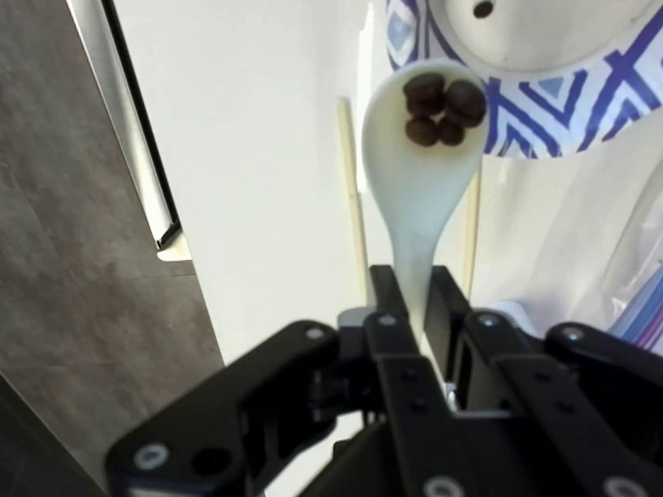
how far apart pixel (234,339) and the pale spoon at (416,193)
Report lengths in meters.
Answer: Just about 0.269 m.
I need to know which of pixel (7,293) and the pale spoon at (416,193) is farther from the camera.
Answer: pixel (7,293)
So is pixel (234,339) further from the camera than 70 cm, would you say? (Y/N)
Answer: N
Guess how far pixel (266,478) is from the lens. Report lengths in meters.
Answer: About 0.101 m from the camera.
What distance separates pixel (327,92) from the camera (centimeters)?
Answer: 24.9 cm or so.
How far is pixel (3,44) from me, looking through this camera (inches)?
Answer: Around 41.6 in.
